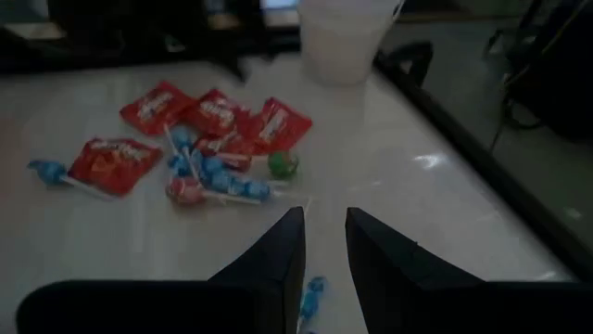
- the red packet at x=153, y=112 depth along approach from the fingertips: 27.4 cm
